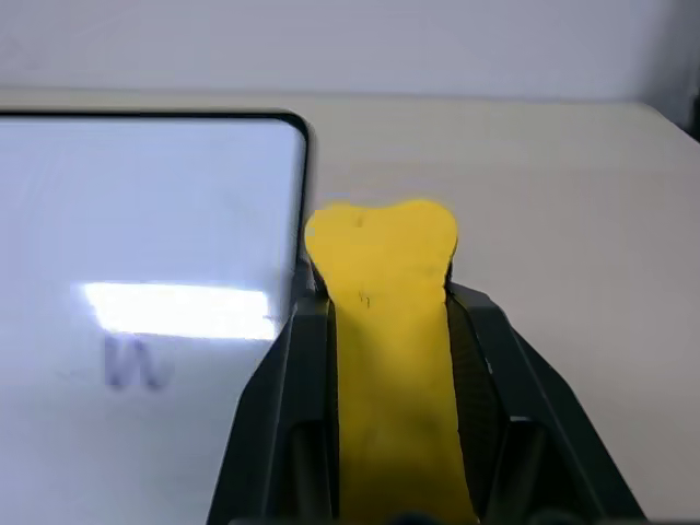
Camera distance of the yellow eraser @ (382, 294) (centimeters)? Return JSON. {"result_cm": 9.5}
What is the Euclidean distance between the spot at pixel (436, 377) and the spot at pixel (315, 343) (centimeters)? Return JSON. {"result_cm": 2.9}
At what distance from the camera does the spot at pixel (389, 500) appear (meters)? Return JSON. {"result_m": 0.079}
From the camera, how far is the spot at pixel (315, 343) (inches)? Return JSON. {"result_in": 2.9}
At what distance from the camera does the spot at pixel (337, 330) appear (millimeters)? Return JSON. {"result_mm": 92}
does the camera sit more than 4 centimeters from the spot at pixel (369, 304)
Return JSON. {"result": true}
